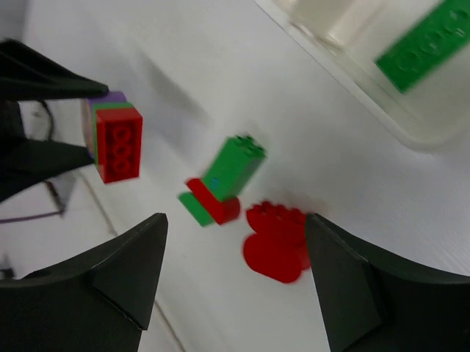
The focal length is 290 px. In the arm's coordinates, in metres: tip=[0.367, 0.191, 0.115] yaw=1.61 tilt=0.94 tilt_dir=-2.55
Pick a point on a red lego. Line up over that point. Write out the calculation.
Red lego: pixel (277, 242)
Spot straight below the gripper: (322, 191)
Offset right in the picture ≈ -0.029 m
Offset up in the picture ≈ -0.043 m
Picture right, in the arm's axes = (cos(yaw), sin(yaw)) = (cos(1.61), sin(1.61)) = (-0.039, 0.999)
Picture up, in the arm's axes = (-sin(yaw), cos(yaw)) = (-0.999, -0.039)
Move = offset right × picture right + offset up × picture up = -0.029 × (-0.039, 0.999) + (-0.043) × (-0.999, -0.039) = (0.044, -0.027) m
Goal = tip + move = (0.367, 0.191) + (0.044, -0.027) = (0.411, 0.164) m
Length of the move = √(0.044² + (-0.027)²) = 0.052 m
Lined up already (within 0.02 m)? 0.052 ≥ 0.02, so no
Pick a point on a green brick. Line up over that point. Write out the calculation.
Green brick: pixel (422, 48)
Spot straight below the gripper: (322, 191)
Offset right in the picture ≈ 0.072 m
Offset up in the picture ≈ 0.103 m
Picture right, in the arm's axes = (cos(yaw), sin(yaw)) = (cos(1.61), sin(1.61)) = (-0.039, 0.999)
Picture up, in the arm's axes = (-sin(yaw), cos(yaw)) = (-0.999, -0.039)
Move = offset right × picture right + offset up × picture up = 0.072 × (-0.039, 0.999) + 0.103 × (-0.999, -0.039) = (-0.106, 0.068) m
Goal = tip + move = (0.367, 0.191) + (-0.106, 0.068) = (0.261, 0.259) m
Length of the move = √((-0.106)² + 0.068²) = 0.126 m
Lined up already (within 0.02 m)? 0.126 ≥ 0.02, so no
